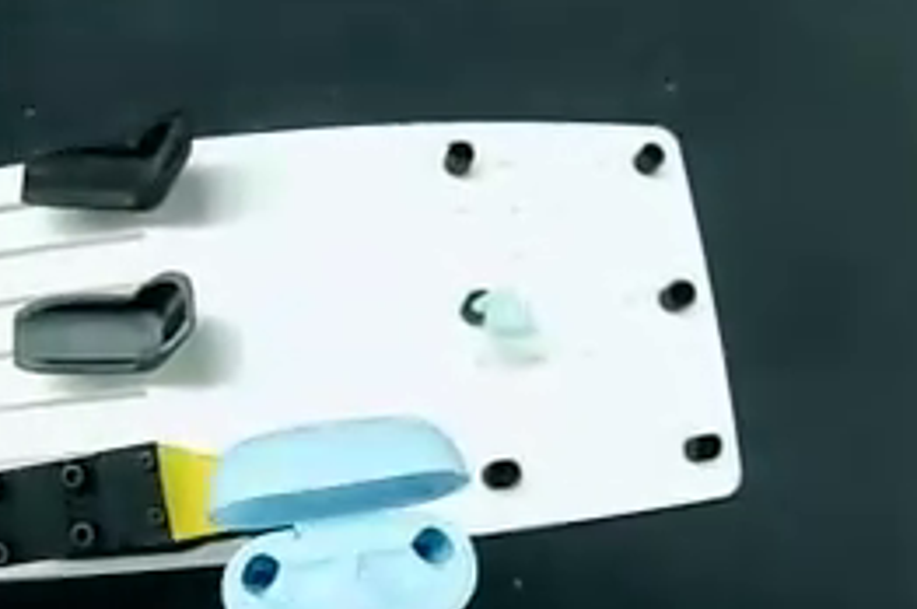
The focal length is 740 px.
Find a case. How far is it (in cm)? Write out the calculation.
Pixel: (344, 533)
Edges: (240, 546), (448, 518)
Apparent size = √((448 - 240)² + (546 - 518)²) = 210 px
Physical size ≈ 4.1 cm
Distance = focal length · physical size / apparent size = 740 · 4.1 / 210 = 14.4 cm
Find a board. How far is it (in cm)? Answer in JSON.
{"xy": [355, 250], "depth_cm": 26.4}
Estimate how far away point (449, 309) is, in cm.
26.8
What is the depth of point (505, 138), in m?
0.282
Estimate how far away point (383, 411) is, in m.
0.258
